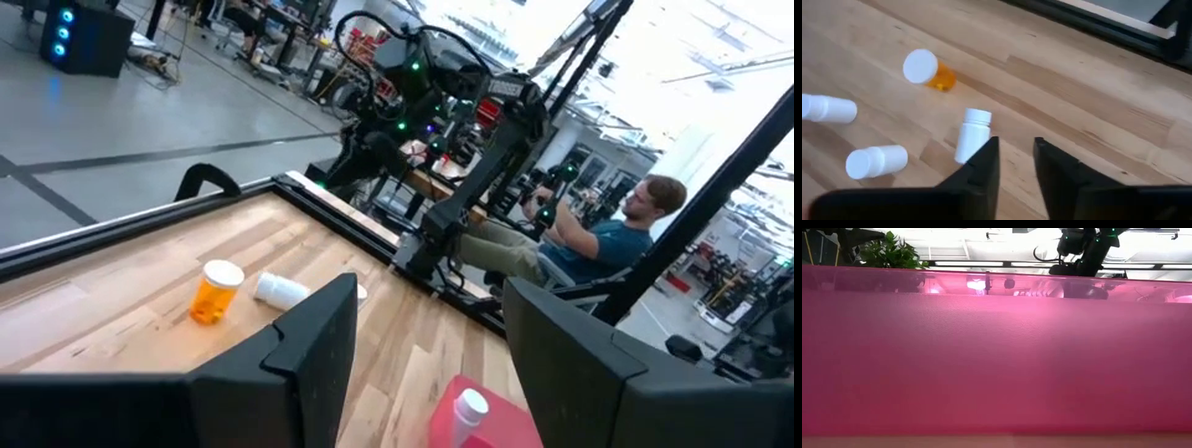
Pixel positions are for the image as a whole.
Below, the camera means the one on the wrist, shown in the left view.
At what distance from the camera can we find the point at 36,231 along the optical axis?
152.2cm

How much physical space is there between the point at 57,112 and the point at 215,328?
2.69 m

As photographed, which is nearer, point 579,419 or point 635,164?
point 579,419

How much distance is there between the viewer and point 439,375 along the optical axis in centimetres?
62.4

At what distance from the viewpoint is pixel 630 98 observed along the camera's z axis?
465.6 cm

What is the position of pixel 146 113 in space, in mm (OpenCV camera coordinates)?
(-1864, -838, 2940)

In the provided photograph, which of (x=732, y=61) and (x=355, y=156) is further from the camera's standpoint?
(x=732, y=61)

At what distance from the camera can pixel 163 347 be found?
0.42 m

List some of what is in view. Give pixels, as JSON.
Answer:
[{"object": "person", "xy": [595, 237]}]

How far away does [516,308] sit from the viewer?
0.10m

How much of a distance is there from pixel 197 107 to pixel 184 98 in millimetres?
141

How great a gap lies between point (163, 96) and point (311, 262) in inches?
135.92

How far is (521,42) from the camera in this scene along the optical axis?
4815mm

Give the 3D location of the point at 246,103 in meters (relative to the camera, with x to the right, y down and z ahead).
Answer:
(-1.720, -1.399, 4.491)

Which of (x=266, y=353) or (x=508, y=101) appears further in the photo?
(x=508, y=101)

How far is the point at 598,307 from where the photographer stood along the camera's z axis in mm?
804

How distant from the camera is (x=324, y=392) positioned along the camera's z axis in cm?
7.4

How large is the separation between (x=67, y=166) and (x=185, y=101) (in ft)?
5.91
